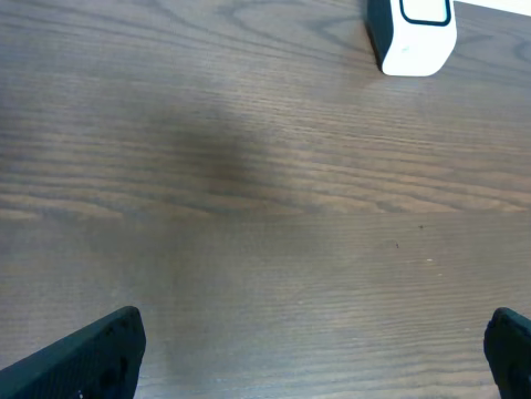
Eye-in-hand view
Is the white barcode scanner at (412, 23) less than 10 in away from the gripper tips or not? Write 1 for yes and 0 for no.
0

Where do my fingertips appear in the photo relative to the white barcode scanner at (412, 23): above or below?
below

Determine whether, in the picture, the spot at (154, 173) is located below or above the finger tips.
above

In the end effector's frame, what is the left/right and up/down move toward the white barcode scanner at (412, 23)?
4.3 in right, 2.9 in up

